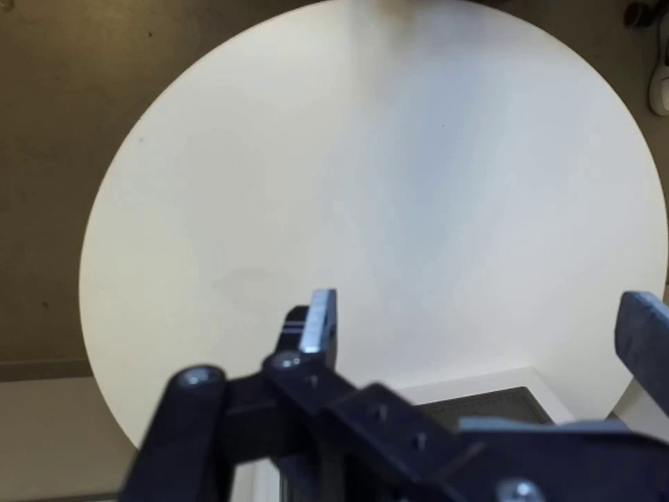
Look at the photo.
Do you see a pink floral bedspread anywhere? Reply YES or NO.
NO
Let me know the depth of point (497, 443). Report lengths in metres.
About 0.090 metres
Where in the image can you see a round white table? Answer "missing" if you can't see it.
(378, 208)
